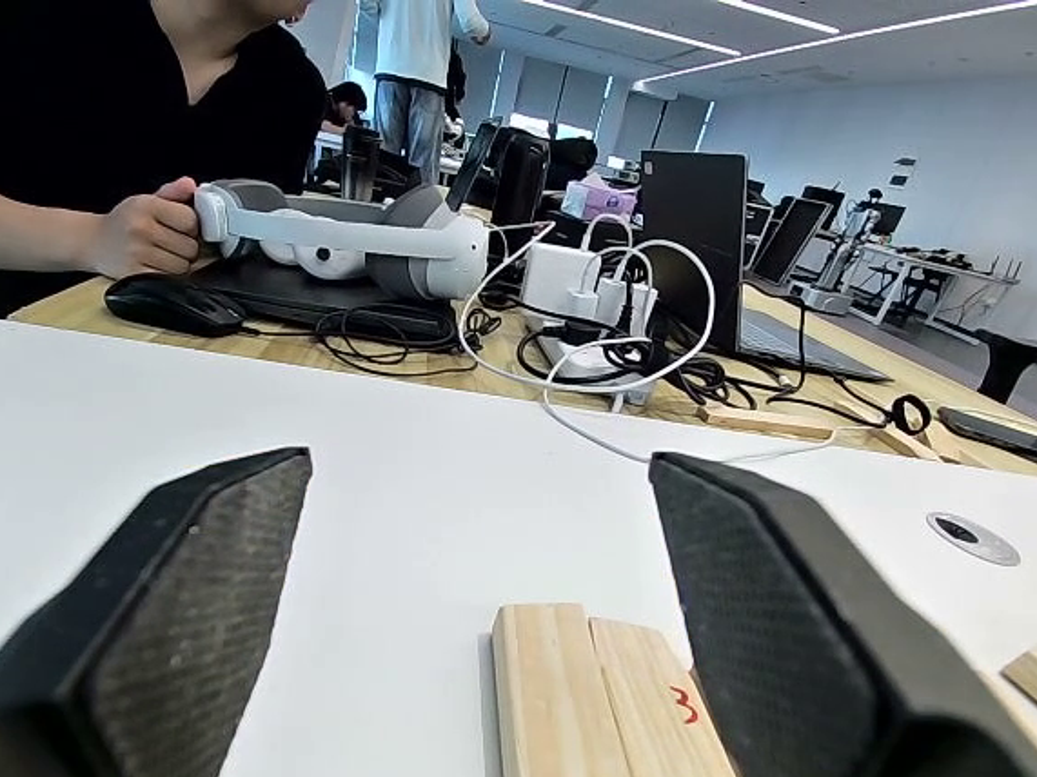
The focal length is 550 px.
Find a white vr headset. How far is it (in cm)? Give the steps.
Pixel: (422, 249)
Edge pixels: (203, 235), (488, 244)
Size in the image = sqrt((488 - 203)^2 + (244 - 235)^2) = 285 px
Physical size: about 27.9 cm
Distance from the camera = focal length * physical size / size in the image = 550 * 27.9 / 285 = 53.8 cm
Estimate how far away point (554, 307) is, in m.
0.581
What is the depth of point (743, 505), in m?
0.069
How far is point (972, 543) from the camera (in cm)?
40.9
